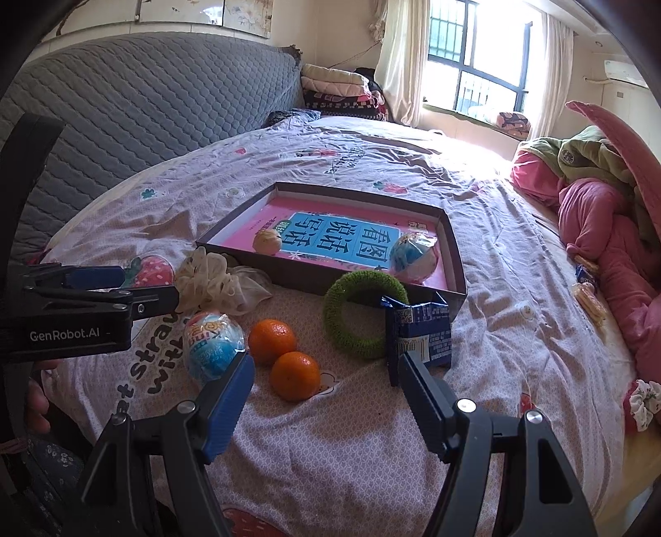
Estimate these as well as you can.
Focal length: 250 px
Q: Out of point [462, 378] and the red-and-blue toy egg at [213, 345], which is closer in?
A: red-and-blue toy egg at [213, 345]
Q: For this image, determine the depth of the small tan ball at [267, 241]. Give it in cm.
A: 28.3
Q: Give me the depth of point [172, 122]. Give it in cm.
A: 62.5
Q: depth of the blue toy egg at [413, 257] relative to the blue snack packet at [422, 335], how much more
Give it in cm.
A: 5.0
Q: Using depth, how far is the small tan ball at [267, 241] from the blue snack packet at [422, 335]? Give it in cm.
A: 19.6
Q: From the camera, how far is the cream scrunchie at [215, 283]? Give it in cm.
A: 19.7
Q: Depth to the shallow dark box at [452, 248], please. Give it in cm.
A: 29.7
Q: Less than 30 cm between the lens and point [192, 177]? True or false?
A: false
